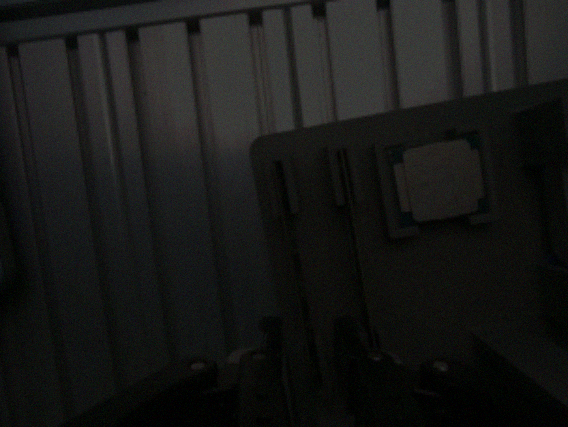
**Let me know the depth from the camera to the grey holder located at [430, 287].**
about 22.3 cm

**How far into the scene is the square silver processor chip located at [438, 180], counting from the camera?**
about 20.7 cm

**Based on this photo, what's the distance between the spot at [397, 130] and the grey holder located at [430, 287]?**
about 9.9 cm

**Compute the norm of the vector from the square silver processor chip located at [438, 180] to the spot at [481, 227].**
about 4.5 cm

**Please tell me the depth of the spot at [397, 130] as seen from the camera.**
about 21.9 cm

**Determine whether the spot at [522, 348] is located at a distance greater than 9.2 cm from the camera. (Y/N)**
Y

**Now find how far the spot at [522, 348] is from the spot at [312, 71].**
about 20.2 cm

